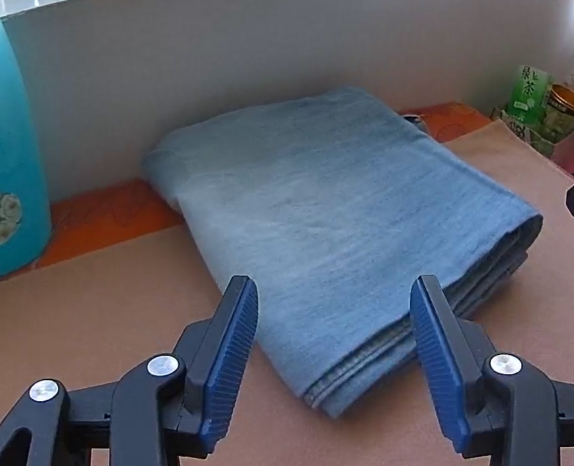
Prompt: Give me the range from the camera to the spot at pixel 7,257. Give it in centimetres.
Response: 28.4 cm

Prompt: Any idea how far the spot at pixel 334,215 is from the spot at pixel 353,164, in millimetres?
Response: 61 mm

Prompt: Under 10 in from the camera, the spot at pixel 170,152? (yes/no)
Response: no

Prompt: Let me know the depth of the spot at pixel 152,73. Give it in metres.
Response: 0.331 m

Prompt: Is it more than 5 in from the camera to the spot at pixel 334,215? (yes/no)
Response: yes

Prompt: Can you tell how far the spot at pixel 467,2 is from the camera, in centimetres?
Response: 43.6 cm

